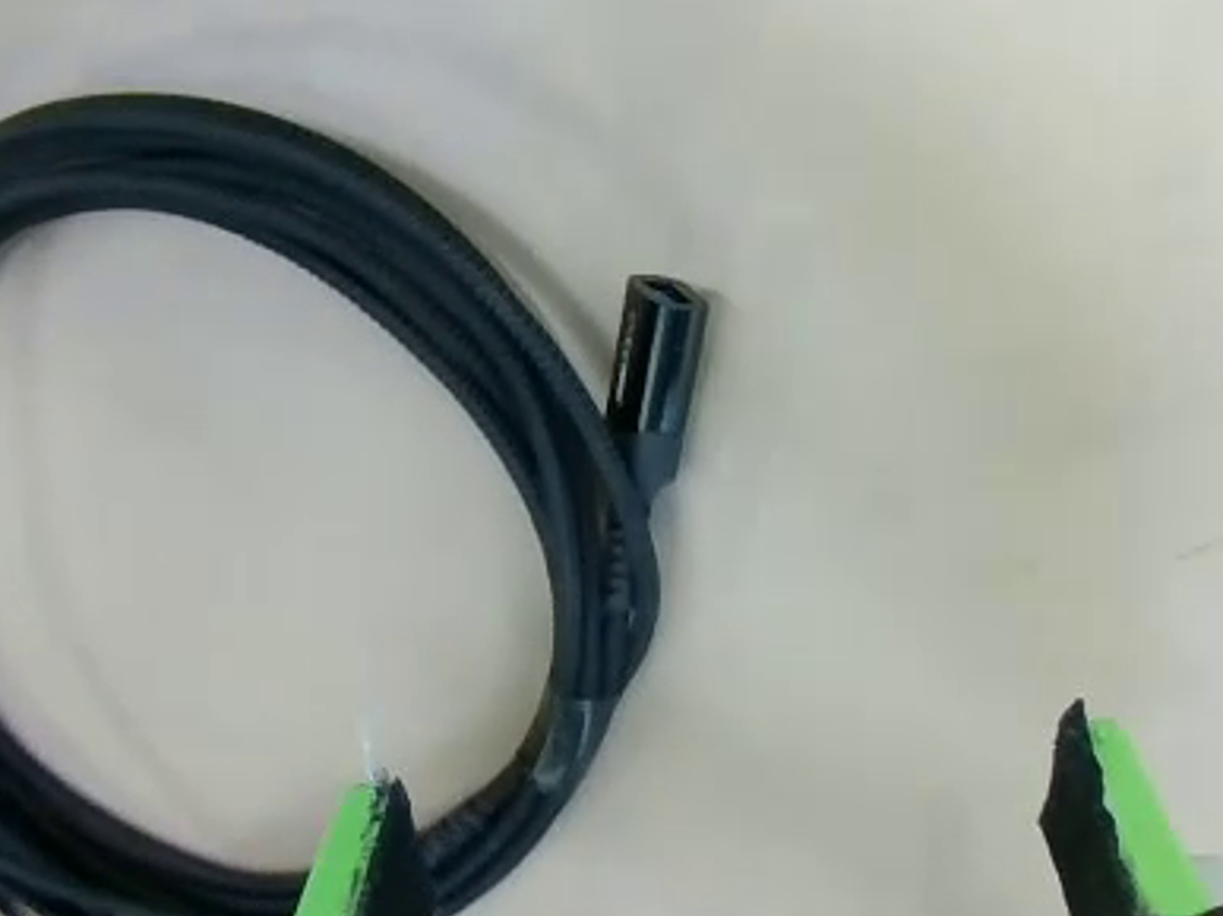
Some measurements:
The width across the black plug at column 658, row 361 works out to 1.3 centimetres.
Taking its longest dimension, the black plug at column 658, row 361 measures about 3.3 centimetres.
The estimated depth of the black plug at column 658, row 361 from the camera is 17.6 centimetres.
